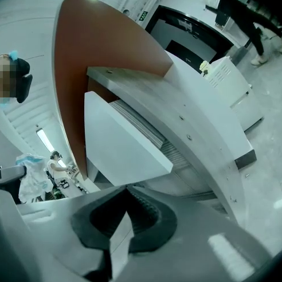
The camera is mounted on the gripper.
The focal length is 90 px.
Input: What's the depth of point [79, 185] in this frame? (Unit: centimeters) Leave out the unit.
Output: 130.1
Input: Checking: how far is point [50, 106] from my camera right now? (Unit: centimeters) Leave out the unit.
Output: 142.3
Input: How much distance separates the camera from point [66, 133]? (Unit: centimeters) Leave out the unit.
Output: 13.3
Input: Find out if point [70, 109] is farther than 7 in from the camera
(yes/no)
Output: no
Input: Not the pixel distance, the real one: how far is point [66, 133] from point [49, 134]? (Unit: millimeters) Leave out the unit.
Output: 3241
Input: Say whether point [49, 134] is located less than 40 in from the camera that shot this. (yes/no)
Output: no
